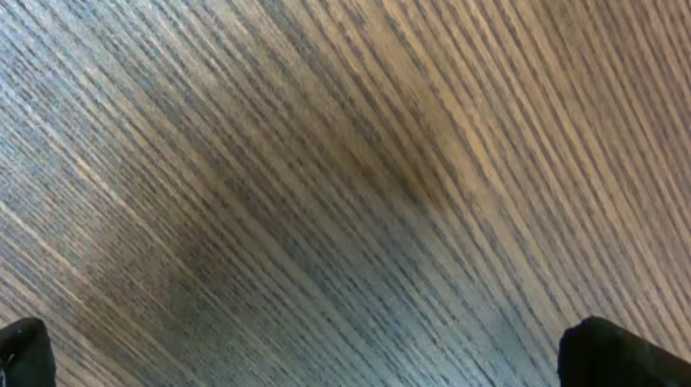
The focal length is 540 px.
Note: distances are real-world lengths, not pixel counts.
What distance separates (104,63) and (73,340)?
0.057 m

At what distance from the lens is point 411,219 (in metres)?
0.117

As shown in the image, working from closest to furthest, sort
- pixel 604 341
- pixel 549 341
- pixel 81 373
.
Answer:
1. pixel 604 341
2. pixel 81 373
3. pixel 549 341

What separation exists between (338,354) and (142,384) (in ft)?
0.140

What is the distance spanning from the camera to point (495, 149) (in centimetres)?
11.6

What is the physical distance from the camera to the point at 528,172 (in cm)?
12.0

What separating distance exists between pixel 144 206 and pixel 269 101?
0.105ft

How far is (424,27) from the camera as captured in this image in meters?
0.105

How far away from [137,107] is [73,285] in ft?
0.126

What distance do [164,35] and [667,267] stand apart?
0.128 metres

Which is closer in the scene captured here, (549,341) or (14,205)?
(14,205)

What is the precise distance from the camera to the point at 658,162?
4.98 inches

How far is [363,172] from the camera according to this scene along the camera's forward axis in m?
0.111

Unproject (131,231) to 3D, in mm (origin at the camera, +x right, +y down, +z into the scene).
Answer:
(-42, 7, 104)

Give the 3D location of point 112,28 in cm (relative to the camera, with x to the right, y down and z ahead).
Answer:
(-4.2, -3.0, 9.2)

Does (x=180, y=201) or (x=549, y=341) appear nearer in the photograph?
(x=180, y=201)

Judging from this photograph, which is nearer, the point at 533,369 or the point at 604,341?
the point at 604,341

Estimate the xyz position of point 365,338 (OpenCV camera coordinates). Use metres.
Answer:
(0.004, 0.032, 0.123)

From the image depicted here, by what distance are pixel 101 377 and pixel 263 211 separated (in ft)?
0.161

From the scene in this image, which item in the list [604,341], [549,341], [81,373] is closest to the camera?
[604,341]

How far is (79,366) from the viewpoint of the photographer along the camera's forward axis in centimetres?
11.0

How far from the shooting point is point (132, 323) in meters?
0.110

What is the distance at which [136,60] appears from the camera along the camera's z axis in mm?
95
